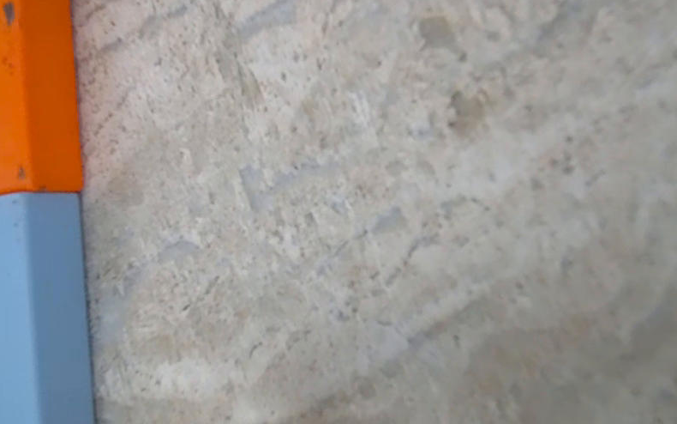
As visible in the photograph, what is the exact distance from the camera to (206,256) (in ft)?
0.380

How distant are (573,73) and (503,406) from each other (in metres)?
0.049

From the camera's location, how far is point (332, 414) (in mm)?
104

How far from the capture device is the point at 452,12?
9.5cm

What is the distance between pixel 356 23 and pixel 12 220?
0.264 ft

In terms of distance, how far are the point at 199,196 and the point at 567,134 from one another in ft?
0.229

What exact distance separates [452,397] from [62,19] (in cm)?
11.0

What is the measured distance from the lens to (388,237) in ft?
0.327

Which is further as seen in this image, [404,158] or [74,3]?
[74,3]

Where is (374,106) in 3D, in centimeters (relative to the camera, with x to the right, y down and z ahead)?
(0.6, -1.7, 10.1)

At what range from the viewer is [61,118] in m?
0.125

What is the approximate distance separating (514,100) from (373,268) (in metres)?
0.035

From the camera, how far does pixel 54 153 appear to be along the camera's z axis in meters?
0.123

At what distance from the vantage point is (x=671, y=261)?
0.269ft

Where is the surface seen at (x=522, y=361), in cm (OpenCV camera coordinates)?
(2.8, 2.2, 9.0)

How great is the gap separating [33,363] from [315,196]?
68 mm

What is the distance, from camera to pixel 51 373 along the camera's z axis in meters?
0.120

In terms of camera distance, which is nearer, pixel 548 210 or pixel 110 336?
pixel 548 210

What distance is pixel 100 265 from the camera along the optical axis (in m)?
0.128

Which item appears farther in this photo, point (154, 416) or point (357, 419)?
point (154, 416)

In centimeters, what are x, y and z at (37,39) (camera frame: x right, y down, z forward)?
(-6.4, -3.4, 12.1)
